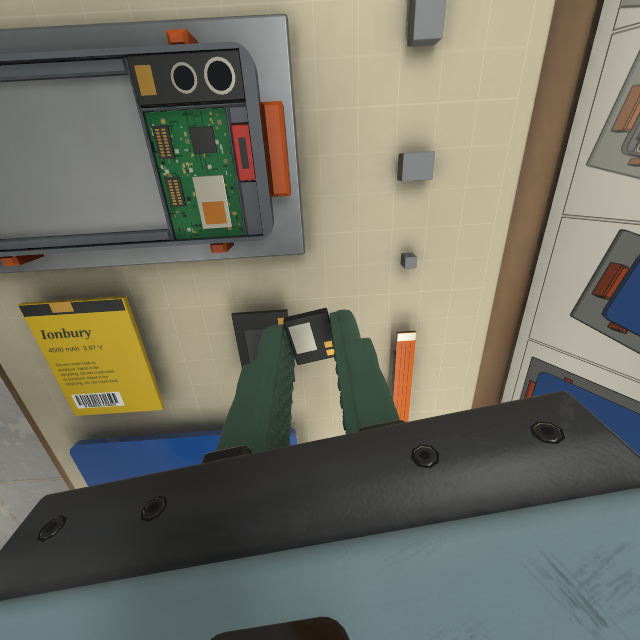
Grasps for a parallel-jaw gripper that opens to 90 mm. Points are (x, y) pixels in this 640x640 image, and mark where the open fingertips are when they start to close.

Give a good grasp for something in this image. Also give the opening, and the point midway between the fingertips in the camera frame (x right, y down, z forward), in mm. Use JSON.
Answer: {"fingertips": [[40, 357], [170, 349]], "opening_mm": 84, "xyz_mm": [-140, 22, 210]}

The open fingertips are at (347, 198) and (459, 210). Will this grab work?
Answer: No

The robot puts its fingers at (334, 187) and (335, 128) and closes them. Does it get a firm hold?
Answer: No

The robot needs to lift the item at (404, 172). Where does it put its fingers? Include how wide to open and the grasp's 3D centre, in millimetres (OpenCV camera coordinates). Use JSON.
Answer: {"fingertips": [[376, 167], [449, 165]], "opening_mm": 39, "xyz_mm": [49, -81, 168]}

